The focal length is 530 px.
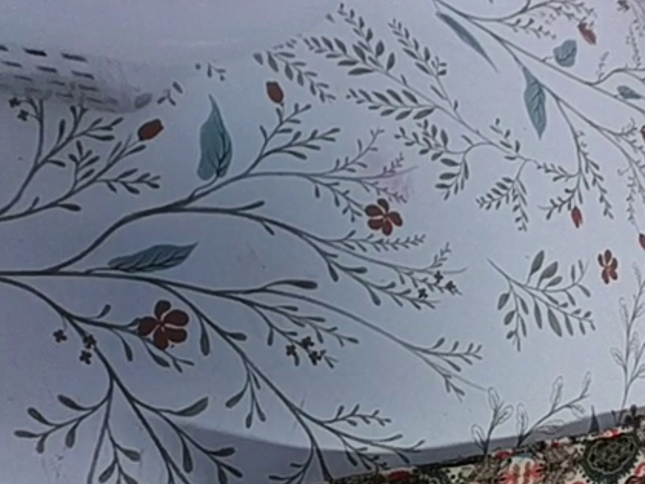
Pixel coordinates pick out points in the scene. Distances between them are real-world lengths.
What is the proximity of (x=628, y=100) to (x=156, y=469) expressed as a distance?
1.040 ft

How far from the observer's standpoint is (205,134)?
18.4cm

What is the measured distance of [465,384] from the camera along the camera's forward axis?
19.5 cm

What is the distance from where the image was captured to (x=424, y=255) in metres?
0.20

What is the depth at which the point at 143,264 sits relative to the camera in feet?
0.55

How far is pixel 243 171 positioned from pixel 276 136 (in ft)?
0.06

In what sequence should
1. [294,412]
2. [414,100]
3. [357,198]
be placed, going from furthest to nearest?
[414,100]
[357,198]
[294,412]

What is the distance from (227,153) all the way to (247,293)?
5.1 centimetres

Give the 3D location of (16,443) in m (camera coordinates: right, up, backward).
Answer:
(-0.098, -0.063, -0.139)

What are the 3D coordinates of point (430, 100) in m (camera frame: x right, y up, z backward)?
(0.047, 0.062, -0.222)

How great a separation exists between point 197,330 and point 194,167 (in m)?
0.06

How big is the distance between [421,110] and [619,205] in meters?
0.13

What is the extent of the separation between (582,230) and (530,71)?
0.09m

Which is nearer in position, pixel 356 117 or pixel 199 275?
pixel 199 275

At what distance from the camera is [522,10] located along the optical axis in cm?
26.2

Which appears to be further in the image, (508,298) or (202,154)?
(508,298)

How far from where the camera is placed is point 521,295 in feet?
0.70

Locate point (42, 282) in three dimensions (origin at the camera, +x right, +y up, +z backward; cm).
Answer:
(-9.1, -1.3, -15.4)

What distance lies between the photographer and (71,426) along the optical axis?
0.15 metres

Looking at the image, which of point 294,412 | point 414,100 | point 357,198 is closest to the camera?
point 294,412

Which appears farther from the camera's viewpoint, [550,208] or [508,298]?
[550,208]

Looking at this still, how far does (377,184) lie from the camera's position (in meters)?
0.20

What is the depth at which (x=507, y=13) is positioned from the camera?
25.7 centimetres
